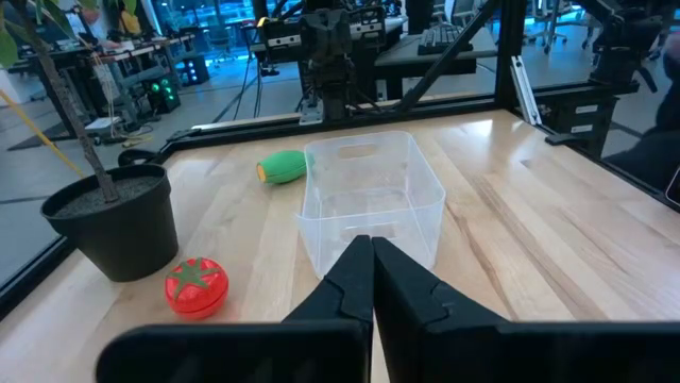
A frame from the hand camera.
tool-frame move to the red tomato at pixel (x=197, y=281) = 141 mm to the left / 121 mm down / 164 mm forward.
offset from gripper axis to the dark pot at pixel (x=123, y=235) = 232 mm to the left / 101 mm down.
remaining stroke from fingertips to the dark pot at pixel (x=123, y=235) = 212 mm.
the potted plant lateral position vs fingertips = 232 mm to the left.
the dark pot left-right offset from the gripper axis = 232 mm to the left.
